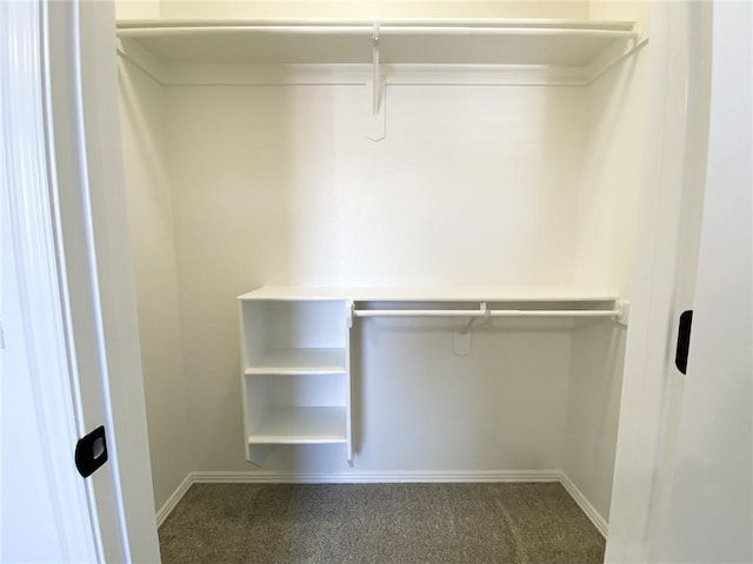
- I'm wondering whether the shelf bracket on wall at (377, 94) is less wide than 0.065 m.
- Yes
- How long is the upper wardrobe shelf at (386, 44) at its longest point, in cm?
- 184.9 cm
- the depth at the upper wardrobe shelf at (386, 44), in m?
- 1.489 m
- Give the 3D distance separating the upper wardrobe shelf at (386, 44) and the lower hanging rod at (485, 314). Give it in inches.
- 41.5 in
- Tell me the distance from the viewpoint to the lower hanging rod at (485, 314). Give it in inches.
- 60.3 in
